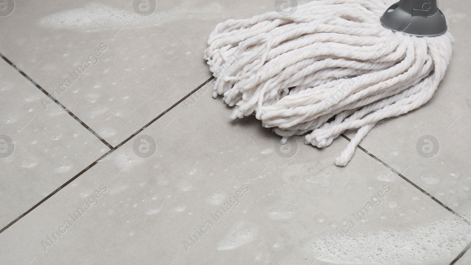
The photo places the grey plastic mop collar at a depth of 36.2 inches.
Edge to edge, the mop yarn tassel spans 7.0 inches.
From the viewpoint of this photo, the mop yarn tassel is 35.2 inches away.
